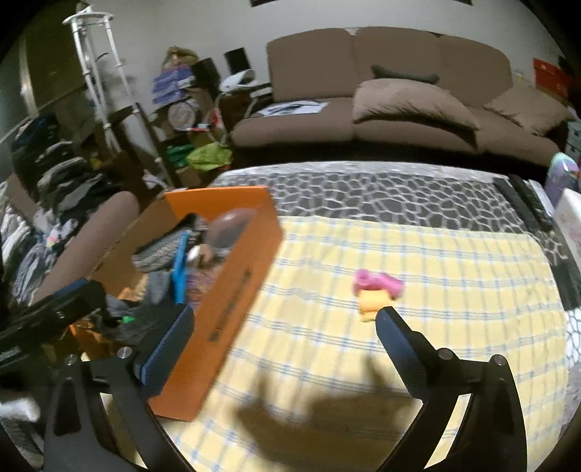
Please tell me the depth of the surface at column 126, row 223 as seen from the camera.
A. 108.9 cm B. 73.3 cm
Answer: B
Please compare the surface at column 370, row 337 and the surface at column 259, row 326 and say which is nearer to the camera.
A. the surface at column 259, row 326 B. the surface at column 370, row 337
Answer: B
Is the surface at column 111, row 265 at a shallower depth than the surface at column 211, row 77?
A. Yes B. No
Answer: A
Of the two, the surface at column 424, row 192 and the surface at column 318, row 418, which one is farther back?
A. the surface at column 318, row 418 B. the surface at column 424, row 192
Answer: B
